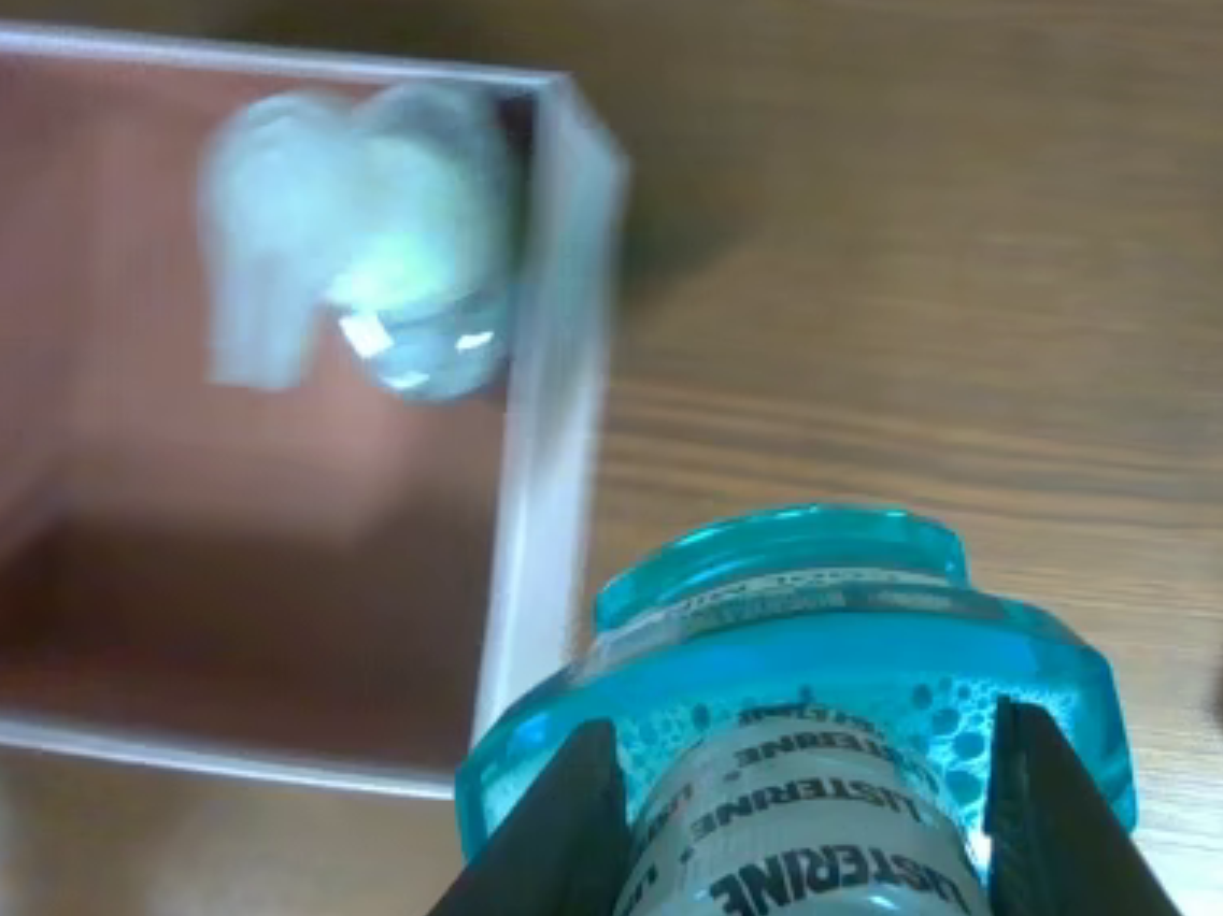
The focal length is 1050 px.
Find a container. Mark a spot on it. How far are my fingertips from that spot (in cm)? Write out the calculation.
Where the fingertips would meet: at (753, 782), depth ≈ 9.5 cm
Container: at (172, 572), depth ≈ 37.0 cm
Ahead = object depth - fingertip depth = 37.0 - 9.5 = 27.5 cm
Right of the fingertips ≈ -20.7 cm
Down from the fingertips ≈ 2.7 cm
Distance = sqrt(ahead^2 + right^2 + down^2) = sqrt(27.5^2 + (-20.7)^2 + 2.7^2) = 34.5 cm
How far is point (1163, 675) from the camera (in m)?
0.35
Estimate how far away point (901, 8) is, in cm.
35.9
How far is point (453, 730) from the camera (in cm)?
34.2
